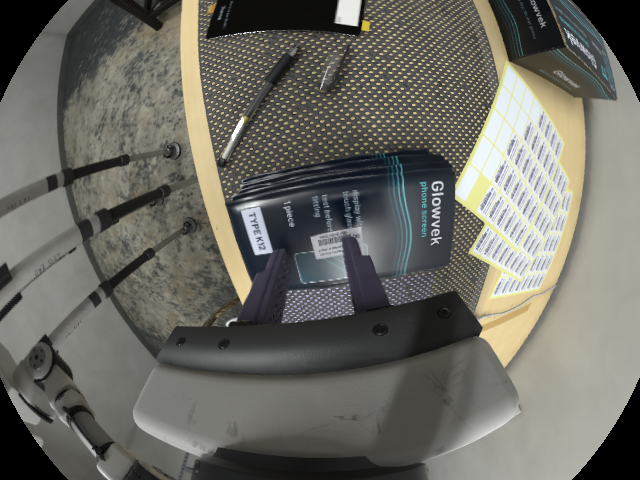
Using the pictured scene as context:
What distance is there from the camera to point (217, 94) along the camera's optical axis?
15.4 centimetres

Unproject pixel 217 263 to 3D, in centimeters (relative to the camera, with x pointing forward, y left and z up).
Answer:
(114.0, 60.9, -14.0)

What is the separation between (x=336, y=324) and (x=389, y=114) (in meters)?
0.181

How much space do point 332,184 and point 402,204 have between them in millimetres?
53

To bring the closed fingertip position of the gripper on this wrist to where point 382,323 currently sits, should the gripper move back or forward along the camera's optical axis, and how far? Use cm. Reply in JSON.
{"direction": "back", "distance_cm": 9.5}

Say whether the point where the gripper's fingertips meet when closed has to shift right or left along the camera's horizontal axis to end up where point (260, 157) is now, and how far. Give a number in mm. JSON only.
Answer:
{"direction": "left", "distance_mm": 53}

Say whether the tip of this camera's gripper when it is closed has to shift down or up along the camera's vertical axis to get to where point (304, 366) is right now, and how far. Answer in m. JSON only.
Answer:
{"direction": "down", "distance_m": 0.023}

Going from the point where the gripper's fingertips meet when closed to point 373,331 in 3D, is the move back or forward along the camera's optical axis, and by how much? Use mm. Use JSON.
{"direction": "back", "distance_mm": 97}

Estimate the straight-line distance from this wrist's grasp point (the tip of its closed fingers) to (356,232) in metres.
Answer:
0.035

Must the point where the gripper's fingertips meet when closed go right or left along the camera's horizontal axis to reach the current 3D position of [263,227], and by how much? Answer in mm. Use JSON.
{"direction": "left", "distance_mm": 40}

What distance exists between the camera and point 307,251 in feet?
0.534

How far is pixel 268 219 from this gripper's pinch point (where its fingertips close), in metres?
0.044

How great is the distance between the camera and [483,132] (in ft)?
0.505

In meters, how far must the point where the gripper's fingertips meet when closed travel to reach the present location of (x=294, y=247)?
0.020

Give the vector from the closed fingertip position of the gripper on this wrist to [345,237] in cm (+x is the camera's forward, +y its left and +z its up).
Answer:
(0.4, -2.2, 1.3)

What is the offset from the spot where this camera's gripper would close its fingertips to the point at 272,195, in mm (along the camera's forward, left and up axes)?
(-5, 31, 43)

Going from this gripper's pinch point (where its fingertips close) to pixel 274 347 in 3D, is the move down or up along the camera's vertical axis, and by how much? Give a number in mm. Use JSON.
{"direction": "down", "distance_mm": 21}

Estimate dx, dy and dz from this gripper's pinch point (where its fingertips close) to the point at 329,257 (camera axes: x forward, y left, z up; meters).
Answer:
(0.012, -0.011, -0.003)

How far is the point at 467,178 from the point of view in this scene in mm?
178

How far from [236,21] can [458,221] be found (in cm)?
32.0
